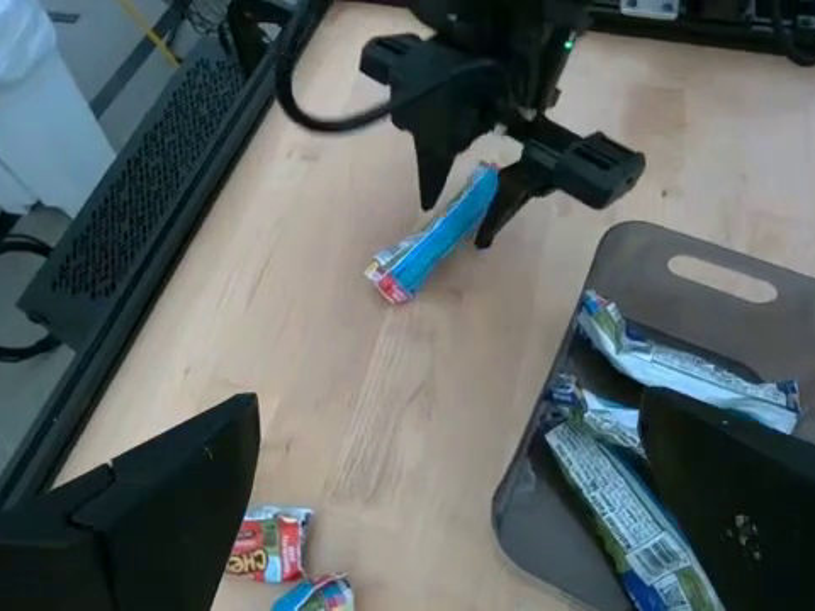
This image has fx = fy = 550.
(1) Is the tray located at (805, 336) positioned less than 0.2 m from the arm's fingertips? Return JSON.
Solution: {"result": false}
